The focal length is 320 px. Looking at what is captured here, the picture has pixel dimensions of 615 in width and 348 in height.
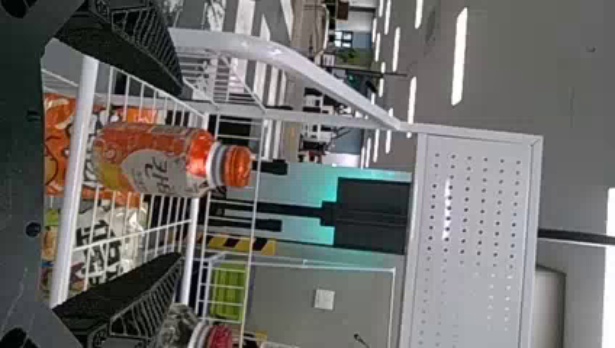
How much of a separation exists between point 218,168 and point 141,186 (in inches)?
2.68

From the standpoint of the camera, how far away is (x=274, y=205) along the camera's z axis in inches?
55.77

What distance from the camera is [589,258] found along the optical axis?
1.851 metres

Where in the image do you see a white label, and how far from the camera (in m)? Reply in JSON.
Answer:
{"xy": [155, 170], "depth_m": 0.259}

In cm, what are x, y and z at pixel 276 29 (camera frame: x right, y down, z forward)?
(-52.3, -238.9, 522.4)

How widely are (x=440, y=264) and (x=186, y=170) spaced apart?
0.399m

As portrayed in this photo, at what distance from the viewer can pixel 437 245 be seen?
478mm

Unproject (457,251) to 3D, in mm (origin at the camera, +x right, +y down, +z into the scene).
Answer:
(229, 120, 476)

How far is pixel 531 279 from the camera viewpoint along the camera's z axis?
0.471 metres

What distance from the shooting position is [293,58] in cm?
27.1

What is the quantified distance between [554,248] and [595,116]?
897mm

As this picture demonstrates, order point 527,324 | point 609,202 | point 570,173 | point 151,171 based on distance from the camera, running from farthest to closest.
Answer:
point 570,173
point 609,202
point 527,324
point 151,171

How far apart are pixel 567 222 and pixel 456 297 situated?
85.38 inches

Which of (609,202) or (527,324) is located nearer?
(527,324)

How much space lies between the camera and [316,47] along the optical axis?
9.058 metres

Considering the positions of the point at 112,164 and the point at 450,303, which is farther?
the point at 450,303

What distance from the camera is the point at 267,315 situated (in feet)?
6.956

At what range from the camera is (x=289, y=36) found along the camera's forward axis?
6.572 metres
